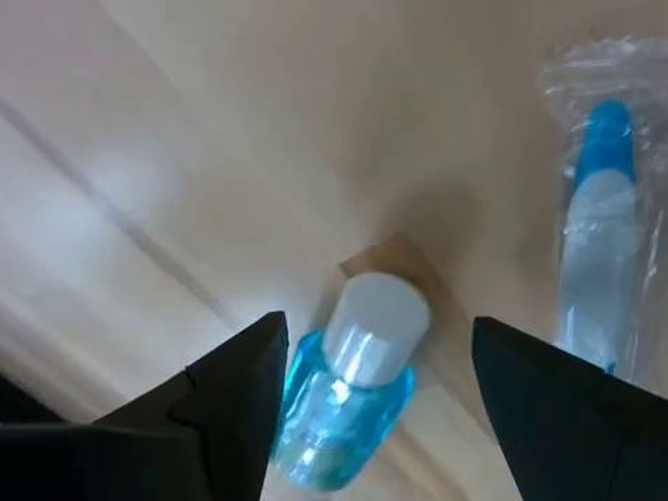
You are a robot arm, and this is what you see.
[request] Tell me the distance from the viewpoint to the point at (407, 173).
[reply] I'd estimate 99 mm.
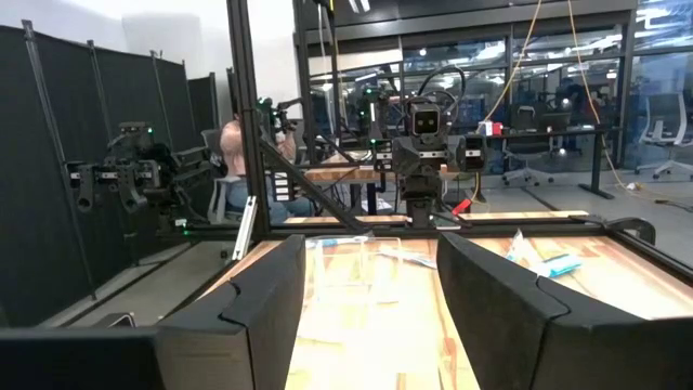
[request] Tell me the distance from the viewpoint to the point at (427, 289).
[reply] I'd estimate 541 mm.
